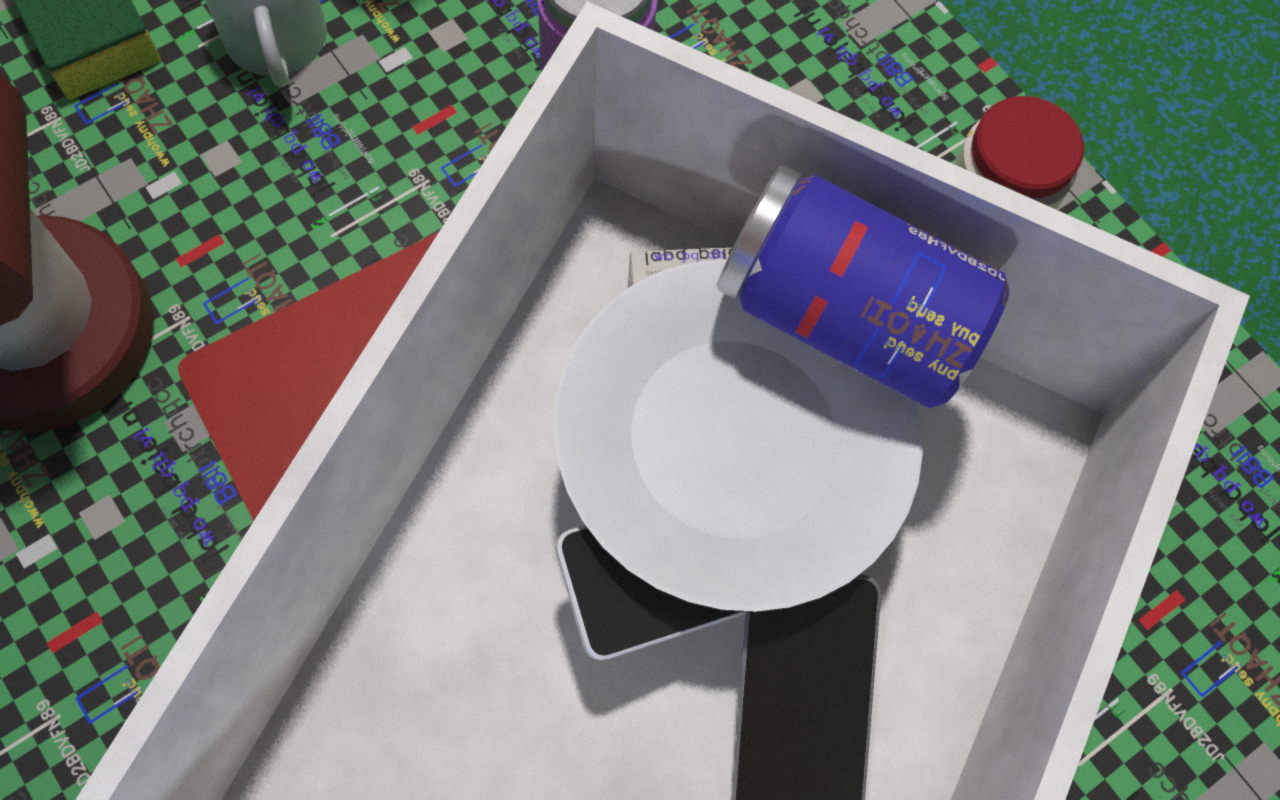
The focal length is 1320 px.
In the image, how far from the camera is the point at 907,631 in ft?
2.625

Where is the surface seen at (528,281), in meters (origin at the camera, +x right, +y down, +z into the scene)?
(-0.073, -0.078, 0.865)

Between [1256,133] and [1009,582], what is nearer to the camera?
[1009,582]

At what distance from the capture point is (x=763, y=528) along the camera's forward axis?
29.46 inches

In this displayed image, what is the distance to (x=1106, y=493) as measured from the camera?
2.455 ft

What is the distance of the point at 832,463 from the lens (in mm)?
767

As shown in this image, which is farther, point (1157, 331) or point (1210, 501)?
point (1210, 501)

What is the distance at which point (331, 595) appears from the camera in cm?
77.0

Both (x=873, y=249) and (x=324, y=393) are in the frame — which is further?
(x=324, y=393)

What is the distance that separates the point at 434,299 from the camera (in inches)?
27.52

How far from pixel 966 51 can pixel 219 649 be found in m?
0.665

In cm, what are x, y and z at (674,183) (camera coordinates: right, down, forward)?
(2.3, -14.2, 86.0)

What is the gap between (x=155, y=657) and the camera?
78.0 centimetres

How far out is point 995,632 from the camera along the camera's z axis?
80.2 centimetres

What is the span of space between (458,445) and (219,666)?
0.231 metres

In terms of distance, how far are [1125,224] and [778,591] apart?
0.396 metres

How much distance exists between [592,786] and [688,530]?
16.0 cm
